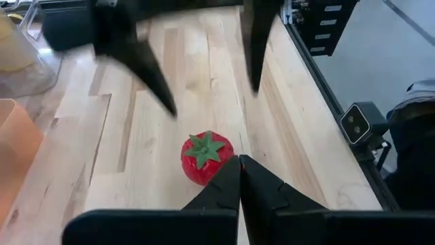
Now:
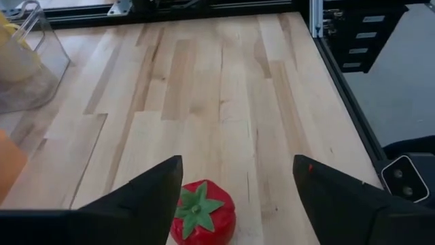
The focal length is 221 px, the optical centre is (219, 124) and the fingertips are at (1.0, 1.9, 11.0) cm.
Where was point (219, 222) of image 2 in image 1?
[224, 155]
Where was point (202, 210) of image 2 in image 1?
[209, 150]
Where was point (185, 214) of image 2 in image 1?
[197, 154]
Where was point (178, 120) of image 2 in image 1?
[177, 95]
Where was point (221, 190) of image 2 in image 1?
[222, 137]
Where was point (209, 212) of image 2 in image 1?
[215, 150]
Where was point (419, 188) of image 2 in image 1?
[363, 126]
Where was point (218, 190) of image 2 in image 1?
[220, 136]
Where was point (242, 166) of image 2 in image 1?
[234, 126]
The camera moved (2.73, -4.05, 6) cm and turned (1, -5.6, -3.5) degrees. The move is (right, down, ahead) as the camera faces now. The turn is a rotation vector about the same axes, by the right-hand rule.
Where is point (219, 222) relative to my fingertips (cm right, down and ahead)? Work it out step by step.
Same point in image 1: (224, 155)
Lens distortion: small
With the camera's turn undone = (224, 155) rotated by (-1, 5.6, 3.5) degrees = (244, 160)
Parallax in y = 160 - 222 = -62 px
Pixels from centre = 160 - 124 = 36 px
Depth = (focal length · move down - pixels from centre · move ahead) / parallax = (221 · (-4.05) - 36 · 6) / (-62) = (-895.05 - 216) / (-62) = -1111.05 / (-62) = 17.9 cm
Right of the camera = (x - centre x) · depth / focal length = (219 - 219) · 17.9 / 221 = 0.0 cm
Down from the camera = (y - centre y) · depth / focal length = (222 - 124) · 17.9 / 221 = 7.9 cm
From the fingertips = (right, down, depth) - fingertips = (0.0, 7.9, 17.9) - (1.0, 1.9, 11.0) = (-1.0, 6.0, 6.9) cm
Between the fingers? no
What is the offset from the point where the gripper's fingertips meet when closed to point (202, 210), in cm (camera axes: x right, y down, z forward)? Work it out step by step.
Same point in image 1: (209, 150)
Lens distortion: small
With the camera's turn undone = (209, 150) rotated by (-1, 5.6, 3.5) degrees = (229, 154)
Parallax in y = 154 - 210 = -56 px
Pixels from centre = 154 - 124 = 30 px
Depth = (focal length · move down - pixels from centre · move ahead) / parallax = (221 · (-4.05) - 30 · 6) / (-56) = (-895.05 - 180) / (-56) = -1075.05 / (-56) = 19.2 cm
Right of the camera = (x - centre x) · depth / focal length = (202 - 219) · 19.2 / 221 = -1.5 cm
Down from the camera = (y - centre y) · depth / focal length = (210 - 124) · 19.2 / 221 = 7.5 cm
From the fingertips = (right, down, depth) - fingertips = (-1.5, 7.5, 19.2) - (1.0, 1.9, 11.0) = (-2.5, 5.6, 8.2) cm
Between the fingers? no
